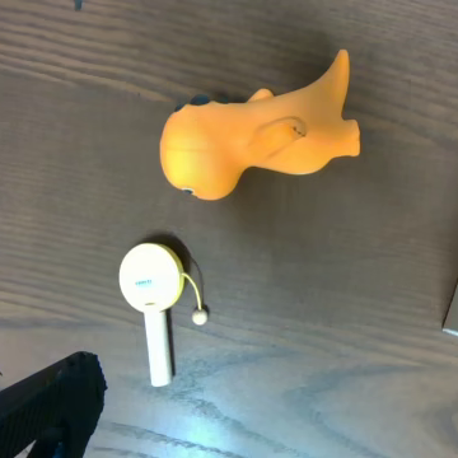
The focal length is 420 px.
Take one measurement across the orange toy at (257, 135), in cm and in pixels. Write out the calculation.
True size ≈ 13.1 cm
Edges: (164, 169), (343, 105)
Size in pixels = √((343 − 164)² + (169 − 105)²) = 190 px
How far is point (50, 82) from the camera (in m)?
0.33
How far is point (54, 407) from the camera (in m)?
0.08
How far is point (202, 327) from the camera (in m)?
0.31
